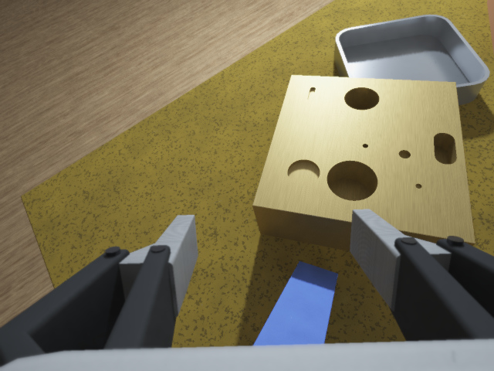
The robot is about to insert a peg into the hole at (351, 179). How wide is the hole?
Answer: around 5 centimetres
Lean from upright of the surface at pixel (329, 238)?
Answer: around 0°
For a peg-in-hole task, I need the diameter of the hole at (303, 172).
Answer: around 4 centimetres
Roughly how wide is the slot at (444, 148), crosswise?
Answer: around 2 centimetres
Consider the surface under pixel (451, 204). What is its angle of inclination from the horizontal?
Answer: around 0°
